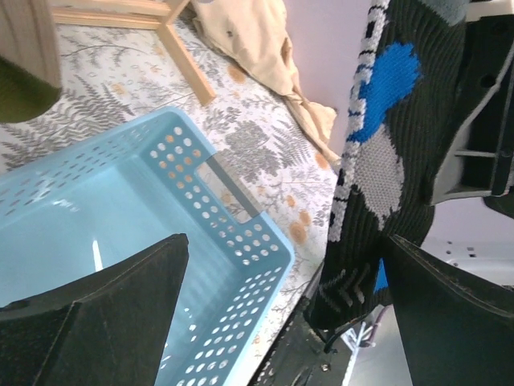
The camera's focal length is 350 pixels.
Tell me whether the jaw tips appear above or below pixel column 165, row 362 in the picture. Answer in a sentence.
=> The jaw tips appear above pixel column 165, row 362 in the picture.
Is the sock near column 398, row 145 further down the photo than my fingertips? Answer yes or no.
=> No.
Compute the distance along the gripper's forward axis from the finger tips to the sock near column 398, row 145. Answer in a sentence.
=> The forward distance from the fingertips along the gripper's pointing direction to the sock near column 398, row 145 is 0.024 m.
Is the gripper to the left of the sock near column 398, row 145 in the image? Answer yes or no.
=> Yes.
